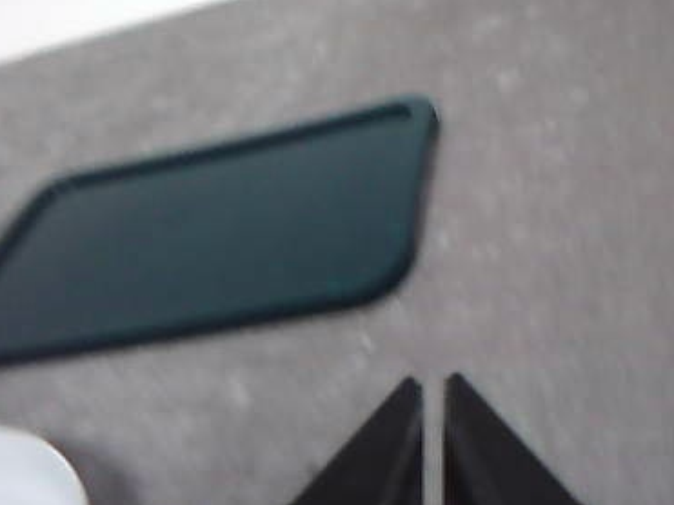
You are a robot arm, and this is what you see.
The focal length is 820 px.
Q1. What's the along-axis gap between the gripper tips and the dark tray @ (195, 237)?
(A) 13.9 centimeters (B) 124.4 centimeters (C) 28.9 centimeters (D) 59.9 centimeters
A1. (C)

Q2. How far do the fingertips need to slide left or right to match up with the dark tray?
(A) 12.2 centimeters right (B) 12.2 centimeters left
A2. (B)

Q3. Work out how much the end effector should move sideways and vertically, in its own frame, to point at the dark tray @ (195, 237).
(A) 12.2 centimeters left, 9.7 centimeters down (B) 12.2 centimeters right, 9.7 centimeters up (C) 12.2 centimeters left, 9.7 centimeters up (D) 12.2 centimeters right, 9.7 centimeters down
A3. (A)

